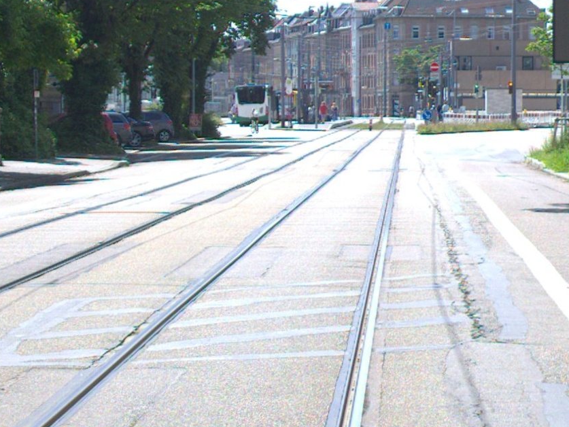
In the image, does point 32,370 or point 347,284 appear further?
point 347,284

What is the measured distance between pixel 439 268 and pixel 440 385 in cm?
987

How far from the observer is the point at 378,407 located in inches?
474

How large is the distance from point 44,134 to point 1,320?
182ft

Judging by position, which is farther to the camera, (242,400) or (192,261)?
(192,261)

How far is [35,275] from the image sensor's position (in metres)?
21.3

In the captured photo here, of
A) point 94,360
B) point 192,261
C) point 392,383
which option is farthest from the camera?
point 192,261

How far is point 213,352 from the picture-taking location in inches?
573

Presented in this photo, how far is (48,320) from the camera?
54.6 feet

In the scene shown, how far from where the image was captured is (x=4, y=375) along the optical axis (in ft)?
43.7

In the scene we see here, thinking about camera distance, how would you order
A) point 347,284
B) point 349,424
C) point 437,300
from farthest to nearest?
point 347,284, point 437,300, point 349,424

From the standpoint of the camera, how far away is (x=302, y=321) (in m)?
16.6

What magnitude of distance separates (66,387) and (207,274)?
8667mm

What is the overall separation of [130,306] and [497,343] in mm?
3670

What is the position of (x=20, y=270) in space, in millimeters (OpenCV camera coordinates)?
(-2486, 530, 22244)

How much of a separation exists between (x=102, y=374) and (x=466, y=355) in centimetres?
250

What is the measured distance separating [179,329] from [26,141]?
55.7 m

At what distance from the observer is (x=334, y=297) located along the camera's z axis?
62.3ft

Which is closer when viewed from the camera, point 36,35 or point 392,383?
point 392,383

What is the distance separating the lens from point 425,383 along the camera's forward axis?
13.1 meters

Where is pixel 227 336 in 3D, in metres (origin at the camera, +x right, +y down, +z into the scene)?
(-0.38, 0.82, 15.71)

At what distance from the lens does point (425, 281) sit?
20.9 meters

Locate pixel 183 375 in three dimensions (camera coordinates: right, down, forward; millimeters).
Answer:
(-570, 914, 13359)
